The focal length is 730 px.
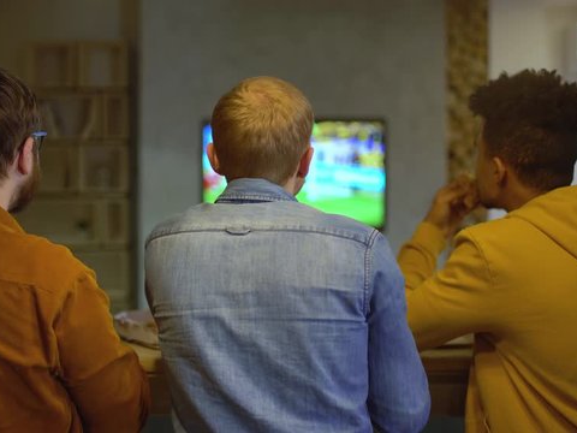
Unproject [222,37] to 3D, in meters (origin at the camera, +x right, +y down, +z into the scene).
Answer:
(-0.41, -1.12, 4.55)

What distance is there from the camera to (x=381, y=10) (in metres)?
4.63

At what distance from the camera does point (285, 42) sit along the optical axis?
4586mm

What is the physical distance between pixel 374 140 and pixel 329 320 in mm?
3743

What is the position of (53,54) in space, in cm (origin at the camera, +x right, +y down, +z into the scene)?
(-158, -109, 486)

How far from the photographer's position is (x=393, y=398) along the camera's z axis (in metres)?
1.04

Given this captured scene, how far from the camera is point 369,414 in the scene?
1076 mm

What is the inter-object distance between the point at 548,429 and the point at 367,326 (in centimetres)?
45

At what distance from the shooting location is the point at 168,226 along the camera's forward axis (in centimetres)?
103

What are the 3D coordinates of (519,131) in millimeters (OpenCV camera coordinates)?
(430, -157, 1357)

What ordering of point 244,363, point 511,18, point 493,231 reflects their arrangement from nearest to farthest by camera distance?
point 244,363, point 493,231, point 511,18

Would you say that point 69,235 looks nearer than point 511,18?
No

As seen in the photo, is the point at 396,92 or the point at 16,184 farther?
the point at 396,92

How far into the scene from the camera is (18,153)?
104 centimetres

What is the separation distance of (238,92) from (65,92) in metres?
4.03

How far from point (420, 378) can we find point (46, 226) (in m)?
4.30

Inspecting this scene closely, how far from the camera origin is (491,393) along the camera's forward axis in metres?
1.27

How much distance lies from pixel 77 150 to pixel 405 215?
218 cm

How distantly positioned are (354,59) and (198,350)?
12.7 feet

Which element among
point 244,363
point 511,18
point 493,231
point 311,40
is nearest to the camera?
point 244,363

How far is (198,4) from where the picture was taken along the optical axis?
4.55 meters

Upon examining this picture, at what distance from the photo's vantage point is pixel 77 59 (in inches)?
186

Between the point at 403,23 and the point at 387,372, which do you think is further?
the point at 403,23
